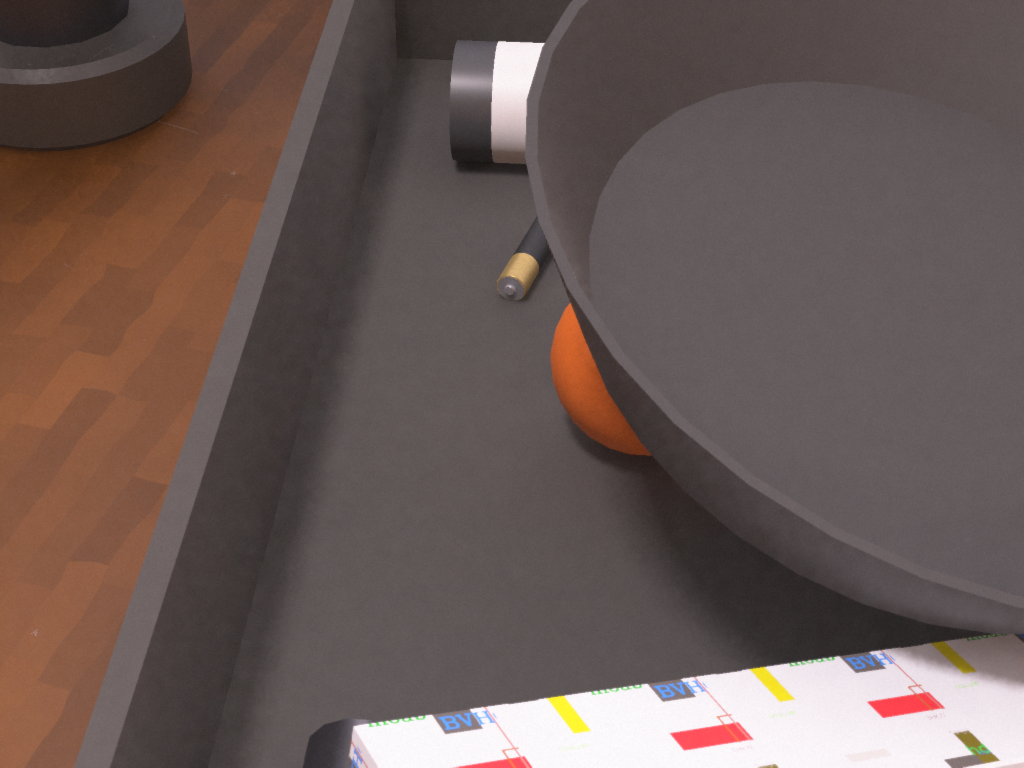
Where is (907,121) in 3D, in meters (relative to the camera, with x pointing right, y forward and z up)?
(0.118, 0.559, 0.078)

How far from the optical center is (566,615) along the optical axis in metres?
0.515

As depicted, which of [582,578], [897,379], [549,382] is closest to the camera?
[897,379]

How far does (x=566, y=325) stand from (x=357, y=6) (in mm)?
170

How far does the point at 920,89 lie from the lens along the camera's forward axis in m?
0.566

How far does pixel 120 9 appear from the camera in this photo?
0.716 m

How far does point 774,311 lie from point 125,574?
197 millimetres

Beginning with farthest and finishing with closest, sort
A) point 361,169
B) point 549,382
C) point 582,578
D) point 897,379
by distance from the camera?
1. point 361,169
2. point 549,382
3. point 582,578
4. point 897,379

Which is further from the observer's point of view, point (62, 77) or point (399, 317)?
point (62, 77)

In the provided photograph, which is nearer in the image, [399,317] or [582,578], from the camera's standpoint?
[582,578]

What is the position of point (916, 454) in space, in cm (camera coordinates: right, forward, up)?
(10.2, 47.5, -1.8)

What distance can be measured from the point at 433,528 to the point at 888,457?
0.139 m

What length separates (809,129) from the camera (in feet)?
1.791

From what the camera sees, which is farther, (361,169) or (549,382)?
(361,169)

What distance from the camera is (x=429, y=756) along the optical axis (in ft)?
1.210

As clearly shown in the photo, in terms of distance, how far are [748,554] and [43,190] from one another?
31.0cm

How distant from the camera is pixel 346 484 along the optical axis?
55.8 centimetres

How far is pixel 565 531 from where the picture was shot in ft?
1.777

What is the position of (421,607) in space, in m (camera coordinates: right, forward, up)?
(-0.025, 0.518, -0.062)

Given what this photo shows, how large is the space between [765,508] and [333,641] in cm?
14.8

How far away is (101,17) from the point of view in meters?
0.707

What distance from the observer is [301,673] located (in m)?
0.499

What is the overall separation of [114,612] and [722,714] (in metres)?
0.197
